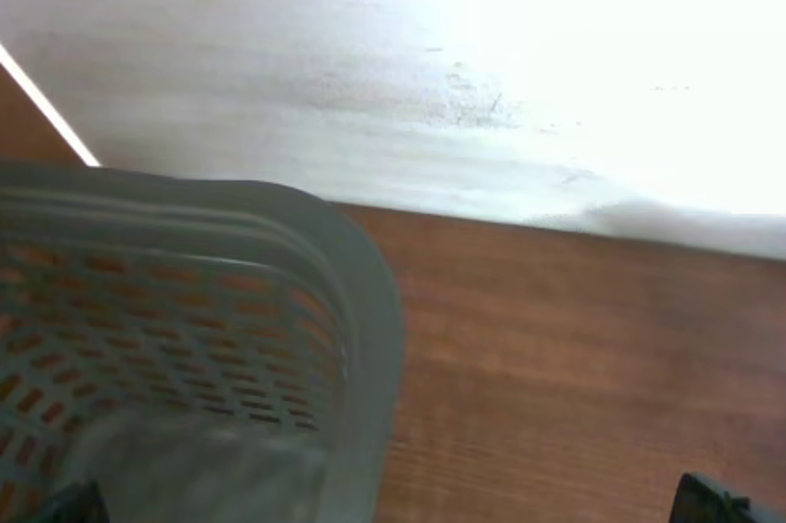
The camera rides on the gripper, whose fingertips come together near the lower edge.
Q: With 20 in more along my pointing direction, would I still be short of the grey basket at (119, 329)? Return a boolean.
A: False
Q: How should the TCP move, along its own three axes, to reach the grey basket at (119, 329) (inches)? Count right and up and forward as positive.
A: (-6.2, -3.3, 8.7)
